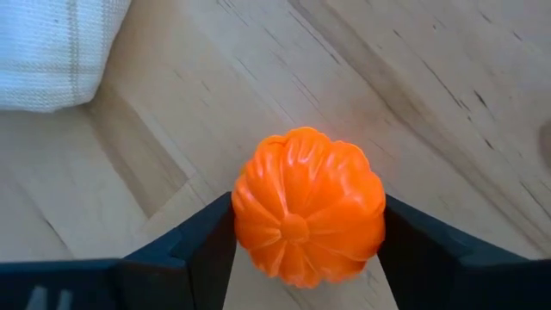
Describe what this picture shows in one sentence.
A shiny orange toy pumpkin is between the dark fingers of a gripper above a light wooden surface, with a pale cloth in the top left corner.
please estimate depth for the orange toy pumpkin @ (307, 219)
Roughly 8.3 centimetres from the viewpoint.
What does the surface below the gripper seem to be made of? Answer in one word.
Wood
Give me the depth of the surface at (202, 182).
It's about 12.6 centimetres away.
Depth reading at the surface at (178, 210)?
About 13.1 centimetres from the camera.
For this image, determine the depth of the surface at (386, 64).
That's 10.2 centimetres.
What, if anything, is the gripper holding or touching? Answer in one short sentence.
The gripper seems to be holding an orange toy pumpkin between its fingers.
